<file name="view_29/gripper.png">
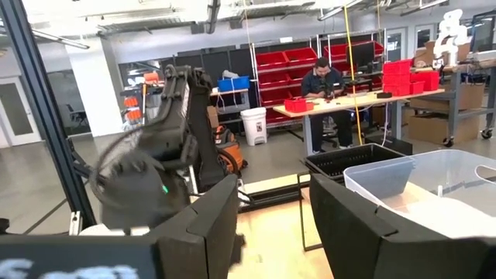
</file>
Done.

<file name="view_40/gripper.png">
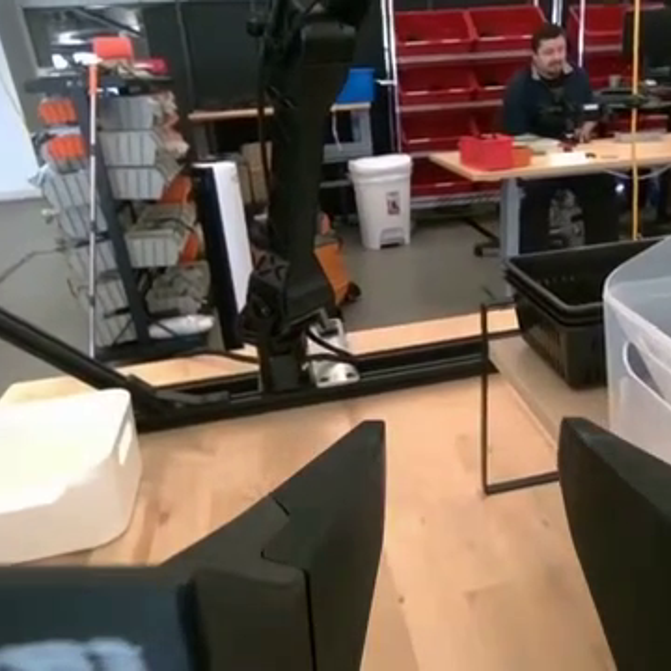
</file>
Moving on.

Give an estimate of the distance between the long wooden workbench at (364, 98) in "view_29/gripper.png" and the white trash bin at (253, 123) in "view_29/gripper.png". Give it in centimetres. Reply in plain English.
Looks like 170 cm.
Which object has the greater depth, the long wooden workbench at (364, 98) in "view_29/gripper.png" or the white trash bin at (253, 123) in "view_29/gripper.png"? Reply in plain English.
Probably the white trash bin.
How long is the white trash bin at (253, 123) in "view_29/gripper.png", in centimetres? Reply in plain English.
It comes to about 56 cm.
